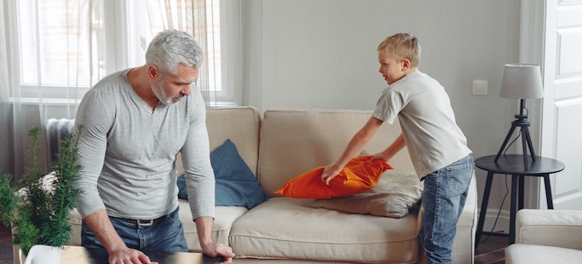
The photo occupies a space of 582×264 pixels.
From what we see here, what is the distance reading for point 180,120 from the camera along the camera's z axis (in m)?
2.36

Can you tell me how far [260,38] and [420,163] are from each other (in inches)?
68.4

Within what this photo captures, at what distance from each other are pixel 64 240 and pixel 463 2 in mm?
3080

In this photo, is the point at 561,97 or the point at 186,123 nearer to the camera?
the point at 186,123

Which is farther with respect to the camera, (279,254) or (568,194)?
(568,194)

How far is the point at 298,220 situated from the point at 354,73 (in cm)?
140

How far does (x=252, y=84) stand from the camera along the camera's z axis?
4576 mm

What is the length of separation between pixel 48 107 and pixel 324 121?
2.02 metres

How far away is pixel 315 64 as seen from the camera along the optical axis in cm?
455

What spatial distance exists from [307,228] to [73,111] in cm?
219

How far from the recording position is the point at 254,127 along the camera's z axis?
4021 mm

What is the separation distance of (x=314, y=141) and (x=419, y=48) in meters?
0.90

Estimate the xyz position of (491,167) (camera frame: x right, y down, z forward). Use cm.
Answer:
(107, 19, 393)

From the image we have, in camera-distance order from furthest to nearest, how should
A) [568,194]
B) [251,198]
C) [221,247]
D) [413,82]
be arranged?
[568,194] > [251,198] > [413,82] > [221,247]

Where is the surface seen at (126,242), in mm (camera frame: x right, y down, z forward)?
(-538, 361, 2396)

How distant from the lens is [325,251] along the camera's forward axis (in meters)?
3.29

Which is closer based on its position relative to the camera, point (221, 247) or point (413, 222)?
point (221, 247)

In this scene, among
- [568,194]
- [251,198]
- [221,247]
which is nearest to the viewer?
[221,247]

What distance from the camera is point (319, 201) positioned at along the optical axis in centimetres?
359

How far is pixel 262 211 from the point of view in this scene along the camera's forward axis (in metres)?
3.56

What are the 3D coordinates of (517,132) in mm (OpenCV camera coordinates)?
(1323, 2, 4304)

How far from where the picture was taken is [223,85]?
4648 millimetres

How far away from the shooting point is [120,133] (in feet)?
7.41
